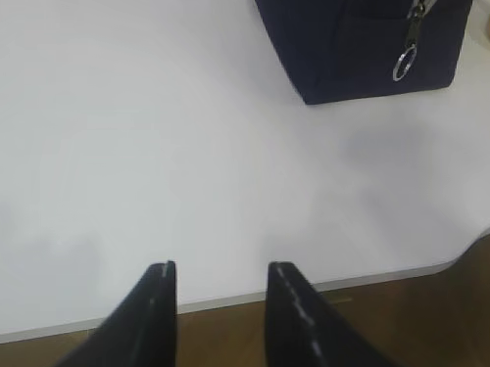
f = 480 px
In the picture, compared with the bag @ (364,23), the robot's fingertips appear lower.
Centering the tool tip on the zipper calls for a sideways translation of 155 mm to the right.
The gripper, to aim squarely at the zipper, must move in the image up.
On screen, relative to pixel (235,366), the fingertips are higher.
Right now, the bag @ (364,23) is 313 mm from the gripper tips.
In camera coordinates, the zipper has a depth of 367 mm.
